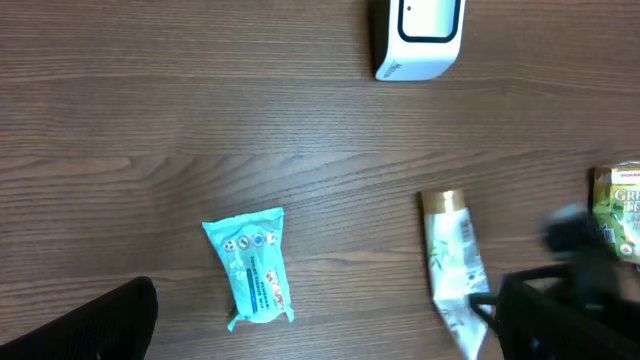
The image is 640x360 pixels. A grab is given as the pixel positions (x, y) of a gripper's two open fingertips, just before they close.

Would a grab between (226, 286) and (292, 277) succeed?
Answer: Yes

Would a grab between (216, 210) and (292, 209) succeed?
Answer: No

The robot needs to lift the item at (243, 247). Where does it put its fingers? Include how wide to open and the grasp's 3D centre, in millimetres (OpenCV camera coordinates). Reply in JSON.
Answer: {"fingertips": [[216, 273], [292, 262]], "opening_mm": 84, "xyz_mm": [-75, 97, 363]}

